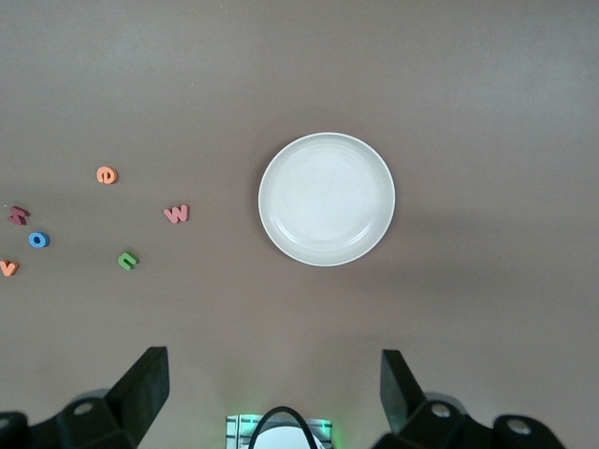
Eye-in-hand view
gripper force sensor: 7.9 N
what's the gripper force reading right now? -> The gripper force reads 7.9 N.
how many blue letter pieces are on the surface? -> There is one blue letter piece.
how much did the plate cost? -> Can't tell from a photo.
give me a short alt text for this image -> Plate and scattered colorful letters on a plain surface
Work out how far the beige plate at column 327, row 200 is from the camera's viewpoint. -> 21.4 in
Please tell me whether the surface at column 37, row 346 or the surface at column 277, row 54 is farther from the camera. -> The surface at column 37, row 346
